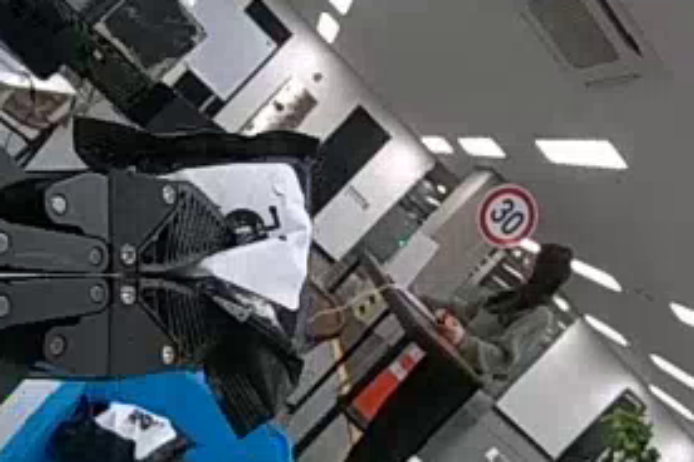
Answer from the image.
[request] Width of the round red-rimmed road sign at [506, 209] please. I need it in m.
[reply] About 0.43 meters, judging by the image.
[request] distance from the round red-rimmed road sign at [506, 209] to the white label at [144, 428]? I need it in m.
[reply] ~3.77 meters
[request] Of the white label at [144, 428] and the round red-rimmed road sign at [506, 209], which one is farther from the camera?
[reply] The round red-rimmed road sign lies farther out.
